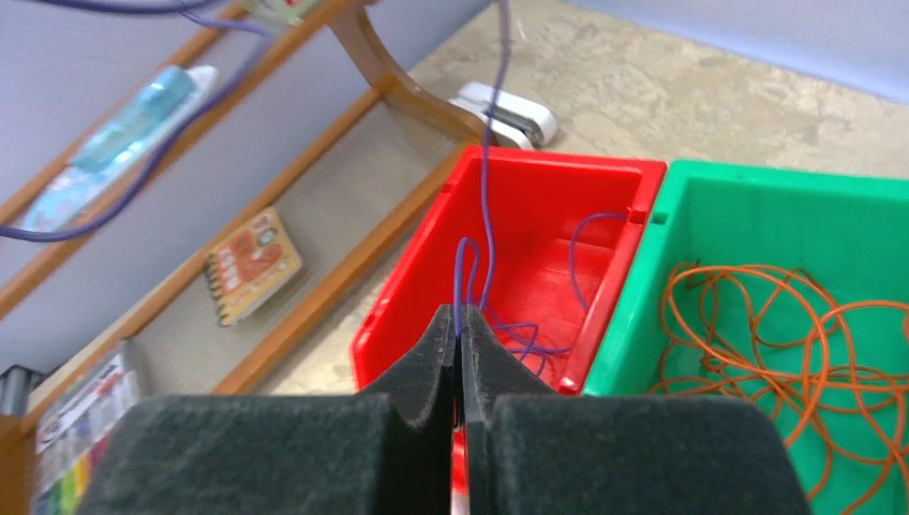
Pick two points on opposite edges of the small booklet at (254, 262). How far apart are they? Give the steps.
True span ~ 8.3 cm
Opposite edges: (213, 296), (288, 235)
Apparent span = sqrt((288 - 213)**2 + (296 - 235)**2) = 97 px
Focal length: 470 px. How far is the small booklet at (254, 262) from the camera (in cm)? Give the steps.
Distance = focal length * true span / apparent span = 470 * 8.3 / 97 = 40.2 cm
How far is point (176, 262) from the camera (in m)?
0.551
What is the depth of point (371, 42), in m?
0.394
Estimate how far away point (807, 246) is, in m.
0.210
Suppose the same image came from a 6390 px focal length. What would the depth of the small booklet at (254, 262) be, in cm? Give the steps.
Distance = focal length * true span / apparent span = 6390 * 8.3 / 97 = 546.8 cm
